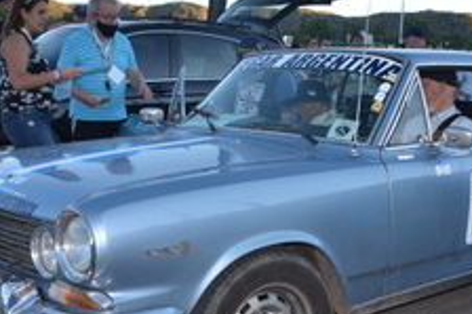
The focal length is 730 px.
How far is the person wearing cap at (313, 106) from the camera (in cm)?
393.4
